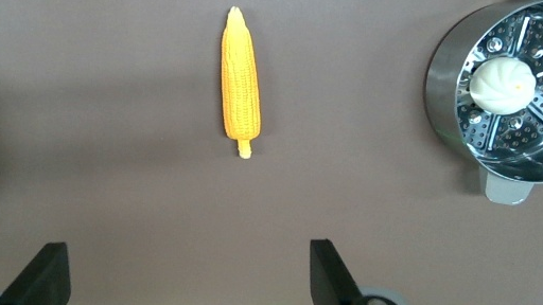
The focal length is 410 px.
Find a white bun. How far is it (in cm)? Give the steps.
Pixel: (500, 82)
Endpoints: (502, 57), (502, 114)
Span in pixels = 114 − 57 = 57 px
Real span ≈ 7.9 cm
Distance = focal length × real span / span in pixels = 410 × 7.9 / 57 = 56.8 cm
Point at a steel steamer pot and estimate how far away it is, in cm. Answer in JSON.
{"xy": [455, 95], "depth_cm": 51.3}
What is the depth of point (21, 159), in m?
0.61
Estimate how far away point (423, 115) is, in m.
0.59
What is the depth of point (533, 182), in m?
0.54
